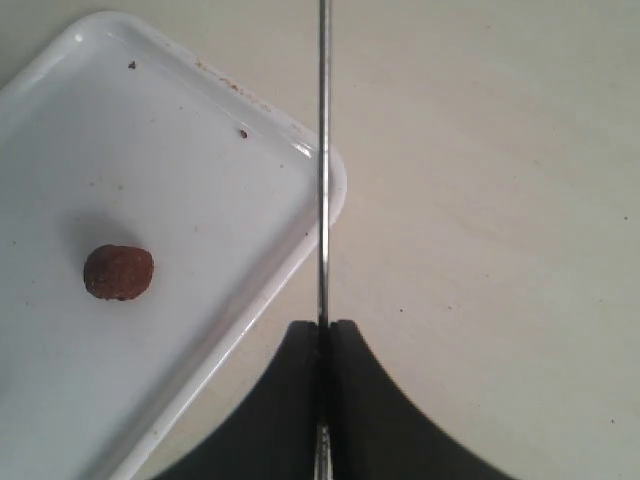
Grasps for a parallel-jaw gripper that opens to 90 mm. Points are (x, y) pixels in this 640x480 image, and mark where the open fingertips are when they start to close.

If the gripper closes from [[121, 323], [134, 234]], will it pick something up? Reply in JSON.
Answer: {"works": true}

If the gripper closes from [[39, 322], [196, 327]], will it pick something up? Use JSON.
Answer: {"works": false, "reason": "misses"}

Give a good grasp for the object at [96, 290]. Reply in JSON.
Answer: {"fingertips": [[78, 276], [177, 277]]}

